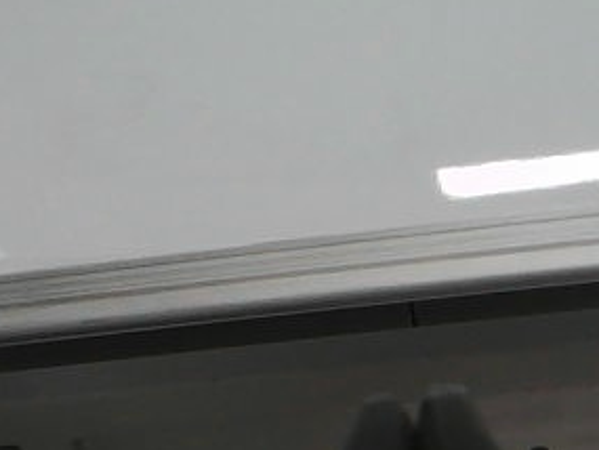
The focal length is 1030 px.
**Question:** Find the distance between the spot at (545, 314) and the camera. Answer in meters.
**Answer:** roughly 0.299 m

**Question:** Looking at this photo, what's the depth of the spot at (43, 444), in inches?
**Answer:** roughly 15.4 in

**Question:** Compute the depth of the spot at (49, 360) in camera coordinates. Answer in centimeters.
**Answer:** roughly 33.4 cm

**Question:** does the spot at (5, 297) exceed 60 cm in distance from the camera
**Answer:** nope

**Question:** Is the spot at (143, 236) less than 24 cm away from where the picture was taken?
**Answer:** nope

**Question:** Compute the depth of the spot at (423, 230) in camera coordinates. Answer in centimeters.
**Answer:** roughly 29.8 cm

